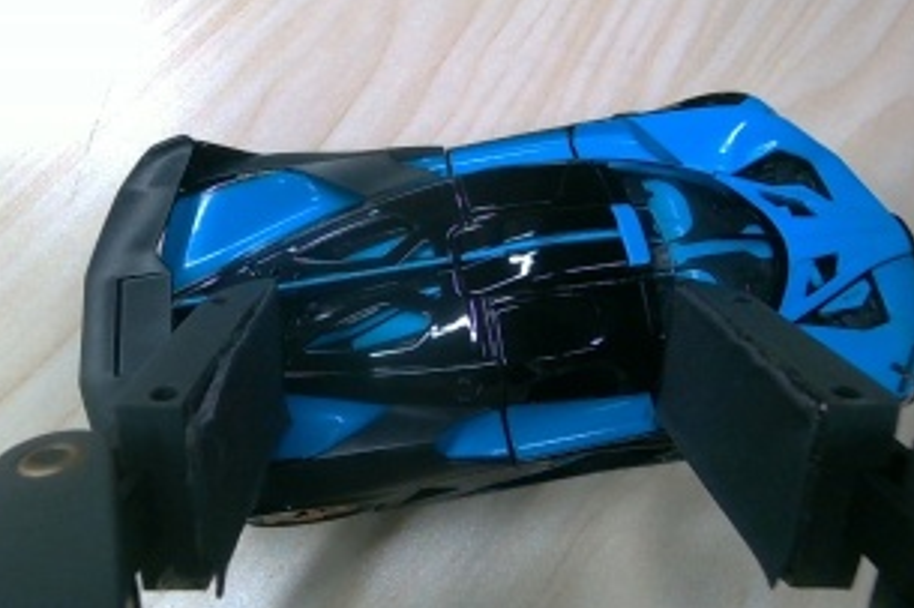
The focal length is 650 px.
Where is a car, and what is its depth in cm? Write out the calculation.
Pixel: (474, 265)
Edges: (523, 136), (565, 474)
Size in pixels = sqrt((565 - 523)**2 + (474 - 136)**2) = 341 px
True size ~ 6.2 cm
Depth = focal length * true size / size in pixels = 650 * 6.2 / 341 = 11.8 cm
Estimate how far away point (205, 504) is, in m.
0.066
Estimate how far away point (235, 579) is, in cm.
11.8
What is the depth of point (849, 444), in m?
0.063
